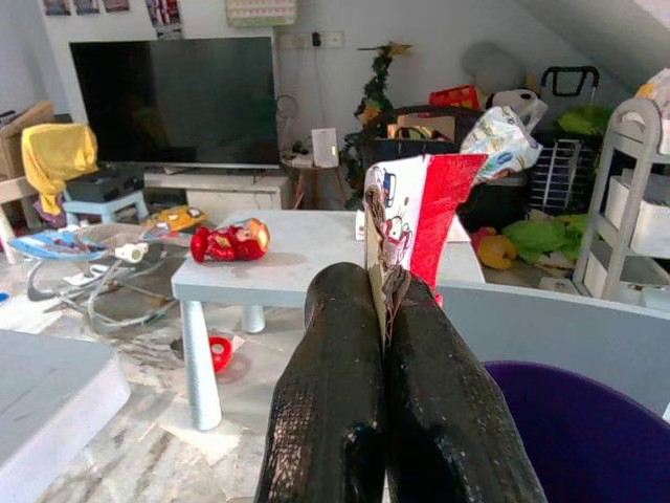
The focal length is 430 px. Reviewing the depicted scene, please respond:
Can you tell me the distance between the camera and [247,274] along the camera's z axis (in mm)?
1014

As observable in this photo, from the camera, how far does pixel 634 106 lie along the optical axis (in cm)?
134.1

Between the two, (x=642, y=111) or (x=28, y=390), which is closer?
(x=28, y=390)

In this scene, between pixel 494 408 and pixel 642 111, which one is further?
pixel 642 111

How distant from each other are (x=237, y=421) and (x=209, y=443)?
0.091 m

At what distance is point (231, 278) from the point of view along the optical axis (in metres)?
0.999

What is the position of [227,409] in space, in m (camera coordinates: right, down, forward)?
(-0.321, 0.458, 1.232)

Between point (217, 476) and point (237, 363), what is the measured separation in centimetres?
40.1

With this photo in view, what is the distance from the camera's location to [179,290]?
0.988 metres

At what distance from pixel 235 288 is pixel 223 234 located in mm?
161

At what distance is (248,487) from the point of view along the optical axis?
3.346 ft

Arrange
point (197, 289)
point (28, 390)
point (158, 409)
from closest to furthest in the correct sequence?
point (28, 390) → point (197, 289) → point (158, 409)

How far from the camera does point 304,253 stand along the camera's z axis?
3.648 ft

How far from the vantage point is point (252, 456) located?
3.597 feet

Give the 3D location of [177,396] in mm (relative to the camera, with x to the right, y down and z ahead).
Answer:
(-483, 436, 1274)

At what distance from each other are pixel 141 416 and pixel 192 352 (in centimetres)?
33.2

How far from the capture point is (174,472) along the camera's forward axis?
3.465 ft

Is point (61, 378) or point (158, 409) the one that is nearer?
point (61, 378)

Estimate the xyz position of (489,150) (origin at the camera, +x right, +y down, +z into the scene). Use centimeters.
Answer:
(53.3, -35.7, 148.8)

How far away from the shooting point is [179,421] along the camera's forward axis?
1192mm

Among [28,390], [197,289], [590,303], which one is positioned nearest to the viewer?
[28,390]

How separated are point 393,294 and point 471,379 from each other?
0.021 m

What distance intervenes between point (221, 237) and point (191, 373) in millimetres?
361
